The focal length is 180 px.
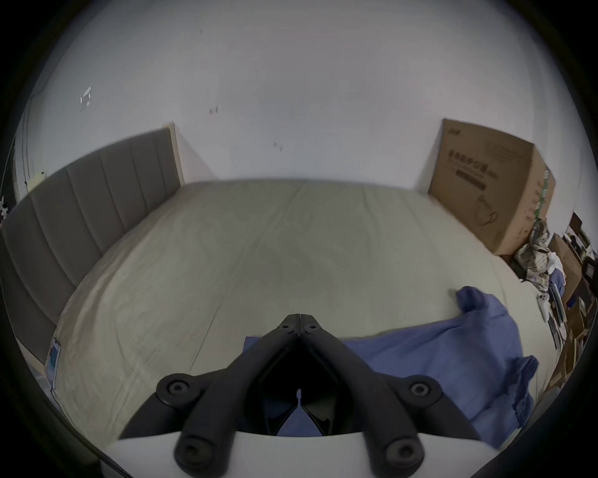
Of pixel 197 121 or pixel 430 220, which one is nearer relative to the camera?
pixel 430 220

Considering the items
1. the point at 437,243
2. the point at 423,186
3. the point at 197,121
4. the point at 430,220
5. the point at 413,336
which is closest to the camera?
the point at 413,336

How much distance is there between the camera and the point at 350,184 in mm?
841

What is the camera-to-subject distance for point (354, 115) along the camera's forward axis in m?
0.690

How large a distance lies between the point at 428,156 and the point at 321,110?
0.664 m

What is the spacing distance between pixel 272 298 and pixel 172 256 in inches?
11.58

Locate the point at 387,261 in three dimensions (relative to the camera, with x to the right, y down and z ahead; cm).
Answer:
(21.3, 5.4, 39.0)

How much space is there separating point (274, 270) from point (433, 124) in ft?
3.613

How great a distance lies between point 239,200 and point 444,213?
0.933m

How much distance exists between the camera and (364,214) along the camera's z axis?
0.576m

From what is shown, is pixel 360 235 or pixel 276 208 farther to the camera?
pixel 276 208

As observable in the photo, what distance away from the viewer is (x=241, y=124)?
724 mm

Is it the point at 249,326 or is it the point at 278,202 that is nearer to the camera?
the point at 249,326

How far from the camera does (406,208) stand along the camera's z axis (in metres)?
0.657

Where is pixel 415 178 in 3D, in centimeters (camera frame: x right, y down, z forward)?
(68.6, -36.4, 85.8)

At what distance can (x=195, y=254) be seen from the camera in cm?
39.0

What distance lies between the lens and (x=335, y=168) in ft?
2.813

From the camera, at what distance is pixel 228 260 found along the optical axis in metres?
0.381

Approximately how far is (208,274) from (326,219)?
37.0 cm

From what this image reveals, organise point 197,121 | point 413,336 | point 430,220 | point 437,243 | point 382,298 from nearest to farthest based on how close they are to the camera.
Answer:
point 413,336 < point 382,298 < point 437,243 < point 430,220 < point 197,121

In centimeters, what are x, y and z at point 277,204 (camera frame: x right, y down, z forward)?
(-7.9, -12.7, 62.2)

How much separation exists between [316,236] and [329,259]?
0.092 metres

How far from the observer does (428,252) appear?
42.0 cm
